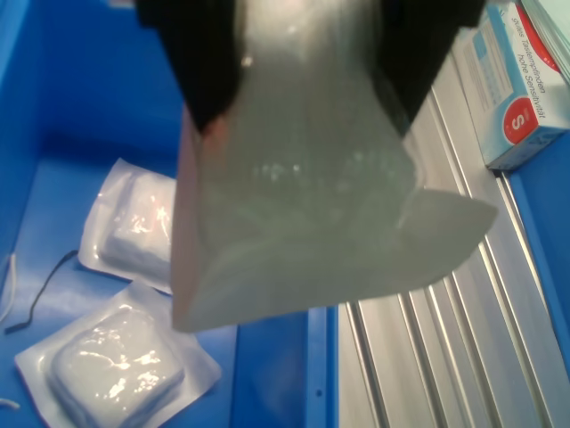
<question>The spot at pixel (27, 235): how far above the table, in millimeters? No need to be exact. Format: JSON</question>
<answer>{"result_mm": 0}</answer>
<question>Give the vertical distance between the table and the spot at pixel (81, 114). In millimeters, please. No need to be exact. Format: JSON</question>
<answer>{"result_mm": 30}</answer>
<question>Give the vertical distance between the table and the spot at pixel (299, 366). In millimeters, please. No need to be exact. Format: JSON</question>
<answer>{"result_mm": 109}</answer>
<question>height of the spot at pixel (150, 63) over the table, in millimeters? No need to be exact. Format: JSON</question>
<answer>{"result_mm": 86}</answer>
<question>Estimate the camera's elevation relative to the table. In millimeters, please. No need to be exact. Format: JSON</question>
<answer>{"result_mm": 315}</answer>
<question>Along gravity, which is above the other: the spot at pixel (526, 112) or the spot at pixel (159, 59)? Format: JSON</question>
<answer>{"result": "spot at pixel (159, 59)"}</answer>
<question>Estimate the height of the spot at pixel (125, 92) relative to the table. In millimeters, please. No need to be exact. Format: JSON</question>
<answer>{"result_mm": 59}</answer>
